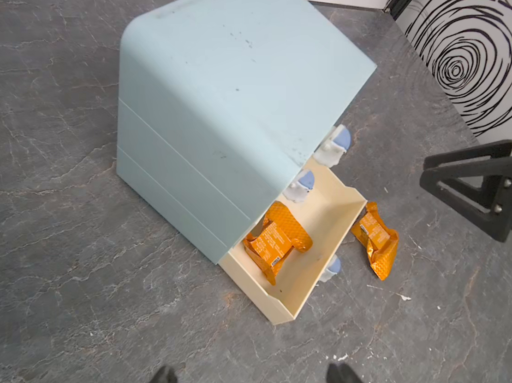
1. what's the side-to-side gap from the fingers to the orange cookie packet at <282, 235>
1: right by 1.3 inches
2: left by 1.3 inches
1
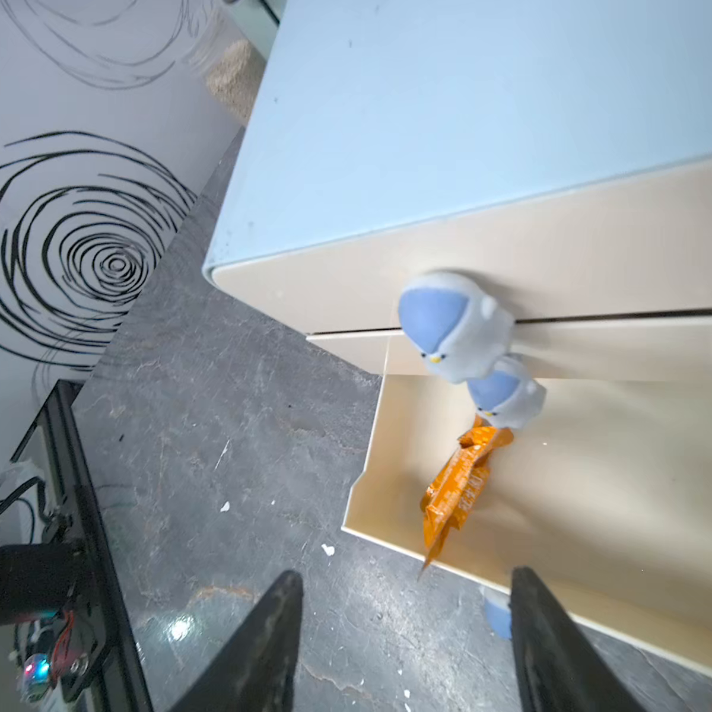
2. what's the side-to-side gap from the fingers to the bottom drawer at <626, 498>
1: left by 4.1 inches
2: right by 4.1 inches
2
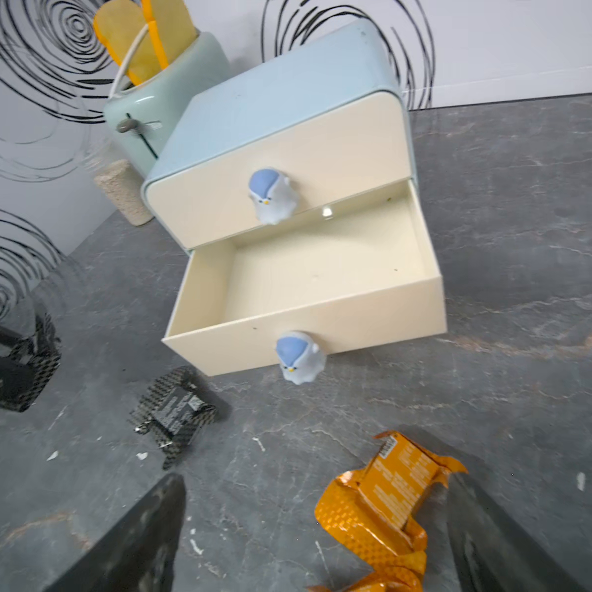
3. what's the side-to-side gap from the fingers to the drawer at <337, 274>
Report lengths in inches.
Right by 0.6 inches
